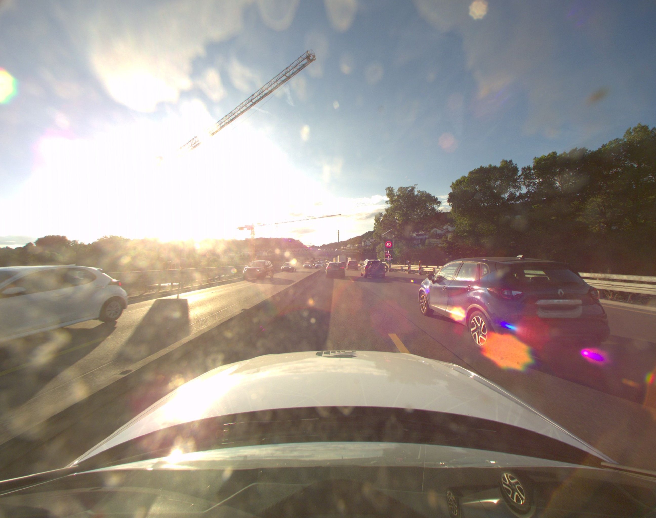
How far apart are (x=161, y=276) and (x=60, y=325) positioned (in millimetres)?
9684

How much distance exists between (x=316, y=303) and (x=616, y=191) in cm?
6378

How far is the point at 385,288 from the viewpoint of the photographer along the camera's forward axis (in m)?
12.9

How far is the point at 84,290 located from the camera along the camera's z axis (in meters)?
5.67

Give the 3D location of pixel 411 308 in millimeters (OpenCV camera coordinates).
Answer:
(2414, 1550, 7558)

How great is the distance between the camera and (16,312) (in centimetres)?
439

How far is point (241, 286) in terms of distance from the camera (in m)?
14.8

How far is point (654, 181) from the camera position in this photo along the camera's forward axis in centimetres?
4014

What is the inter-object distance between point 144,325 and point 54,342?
146 cm

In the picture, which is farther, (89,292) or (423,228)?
(423,228)

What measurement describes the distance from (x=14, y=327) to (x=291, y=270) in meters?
31.4

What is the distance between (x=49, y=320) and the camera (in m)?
4.90

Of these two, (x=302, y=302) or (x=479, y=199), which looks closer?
(x=302, y=302)

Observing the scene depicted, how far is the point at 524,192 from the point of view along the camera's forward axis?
55221 millimetres

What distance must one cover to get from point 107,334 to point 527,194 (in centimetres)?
7201

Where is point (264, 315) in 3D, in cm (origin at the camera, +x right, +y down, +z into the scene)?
(-162, 136, 582)

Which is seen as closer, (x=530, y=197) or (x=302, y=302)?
(x=302, y=302)

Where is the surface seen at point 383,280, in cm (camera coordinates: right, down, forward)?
(368, 168, 1795)

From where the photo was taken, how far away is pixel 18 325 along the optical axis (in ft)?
14.6

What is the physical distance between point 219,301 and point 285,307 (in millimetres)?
3257

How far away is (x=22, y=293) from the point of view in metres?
4.67

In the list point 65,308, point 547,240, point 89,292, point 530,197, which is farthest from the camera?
point 530,197

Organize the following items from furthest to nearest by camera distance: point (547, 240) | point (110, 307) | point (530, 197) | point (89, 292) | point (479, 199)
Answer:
point (479, 199) → point (530, 197) → point (547, 240) → point (110, 307) → point (89, 292)
